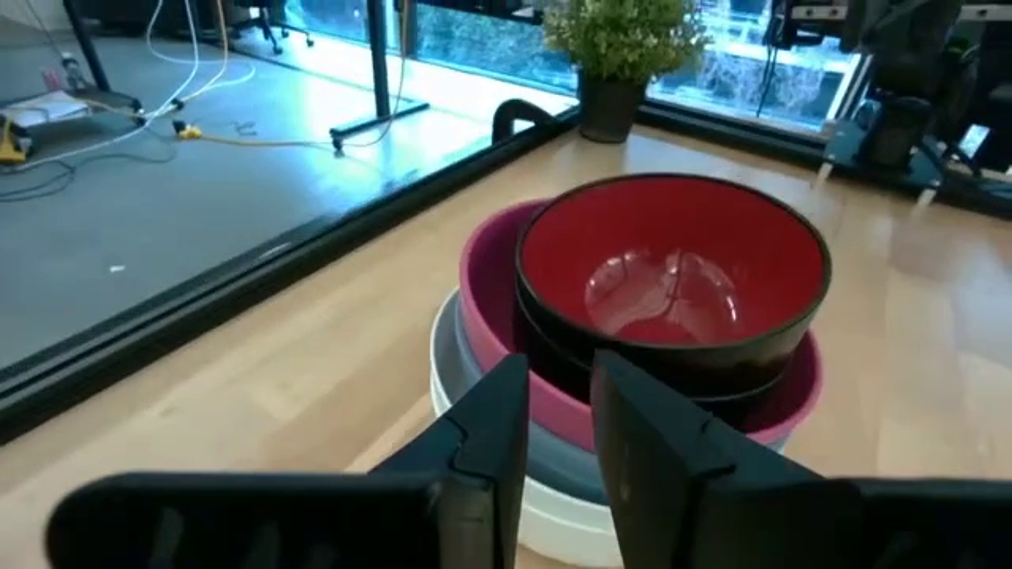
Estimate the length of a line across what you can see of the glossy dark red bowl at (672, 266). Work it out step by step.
True size ≈ 10.7 cm
Edges: (522, 233), (810, 319)
Size in pixels = √((810 − 522)² + (319 − 233)²) = 301 px
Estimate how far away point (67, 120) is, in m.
2.55
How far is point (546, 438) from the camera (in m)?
0.18
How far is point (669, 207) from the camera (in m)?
0.24
